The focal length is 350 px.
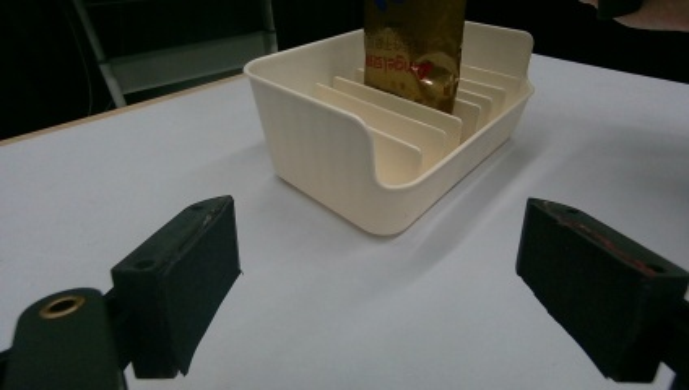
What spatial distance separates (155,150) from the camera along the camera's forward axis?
0.339 metres

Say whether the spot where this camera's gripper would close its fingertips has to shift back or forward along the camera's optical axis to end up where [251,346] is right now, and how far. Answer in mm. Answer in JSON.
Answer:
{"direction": "forward", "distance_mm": 72}

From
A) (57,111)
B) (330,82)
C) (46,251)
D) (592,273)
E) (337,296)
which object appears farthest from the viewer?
(57,111)

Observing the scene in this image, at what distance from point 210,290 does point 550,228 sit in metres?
0.081

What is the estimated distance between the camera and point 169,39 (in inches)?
58.22

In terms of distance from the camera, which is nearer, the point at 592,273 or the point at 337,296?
the point at 592,273

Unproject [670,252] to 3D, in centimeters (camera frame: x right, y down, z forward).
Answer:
(21.9, 3.9, 23.5)

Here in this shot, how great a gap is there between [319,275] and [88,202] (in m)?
0.201

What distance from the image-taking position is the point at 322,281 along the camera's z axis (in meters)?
0.219

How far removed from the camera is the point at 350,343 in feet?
0.612

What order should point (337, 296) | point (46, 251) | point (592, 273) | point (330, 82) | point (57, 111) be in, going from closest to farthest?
1. point (592, 273)
2. point (337, 296)
3. point (46, 251)
4. point (330, 82)
5. point (57, 111)

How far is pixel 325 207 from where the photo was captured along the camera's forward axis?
0.273 m

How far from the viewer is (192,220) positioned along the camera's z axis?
82 mm

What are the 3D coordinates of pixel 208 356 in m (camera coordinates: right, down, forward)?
(-0.070, 0.083, 0.182)

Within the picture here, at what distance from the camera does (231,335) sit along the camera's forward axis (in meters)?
0.191

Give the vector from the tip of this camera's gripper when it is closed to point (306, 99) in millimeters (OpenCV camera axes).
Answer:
(-32, -64, 95)

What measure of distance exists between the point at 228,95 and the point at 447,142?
0.304 m

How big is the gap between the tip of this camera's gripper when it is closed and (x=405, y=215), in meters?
0.125

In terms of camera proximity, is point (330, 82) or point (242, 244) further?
point (330, 82)

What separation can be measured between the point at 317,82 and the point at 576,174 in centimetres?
23.7

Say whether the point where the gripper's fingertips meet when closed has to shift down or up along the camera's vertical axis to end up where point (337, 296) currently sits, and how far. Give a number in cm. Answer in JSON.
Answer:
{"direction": "down", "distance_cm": 5.3}

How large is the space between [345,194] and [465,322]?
4.19 inches

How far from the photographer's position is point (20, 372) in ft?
0.153

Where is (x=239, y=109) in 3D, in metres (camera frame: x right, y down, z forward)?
(-0.121, -0.099, 0.407)

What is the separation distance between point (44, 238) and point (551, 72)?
60.4 centimetres

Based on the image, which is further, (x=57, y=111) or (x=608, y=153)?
(x=57, y=111)

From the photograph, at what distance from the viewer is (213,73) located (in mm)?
1626
